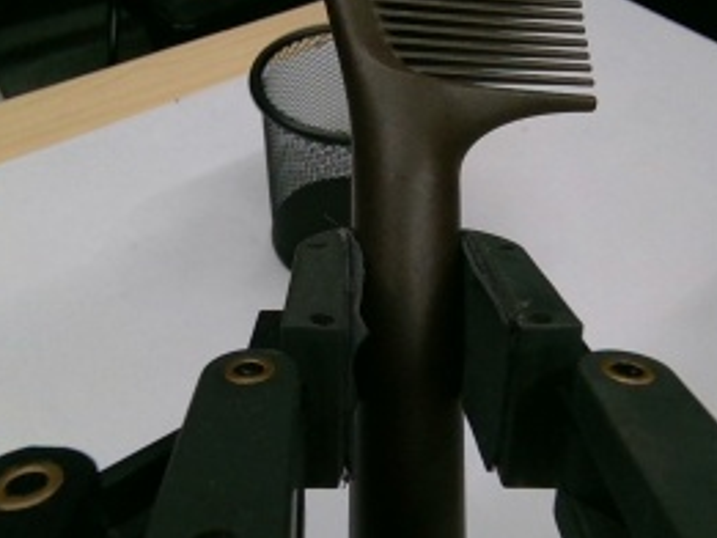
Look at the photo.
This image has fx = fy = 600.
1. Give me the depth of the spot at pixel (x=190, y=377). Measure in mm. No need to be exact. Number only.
271
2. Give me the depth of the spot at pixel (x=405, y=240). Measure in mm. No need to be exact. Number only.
87
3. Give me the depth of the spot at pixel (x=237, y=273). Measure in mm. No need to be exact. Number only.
312
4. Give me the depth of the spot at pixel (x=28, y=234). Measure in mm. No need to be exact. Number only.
325
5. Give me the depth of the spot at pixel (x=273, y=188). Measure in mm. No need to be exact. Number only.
287
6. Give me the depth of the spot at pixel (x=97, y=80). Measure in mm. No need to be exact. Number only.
458
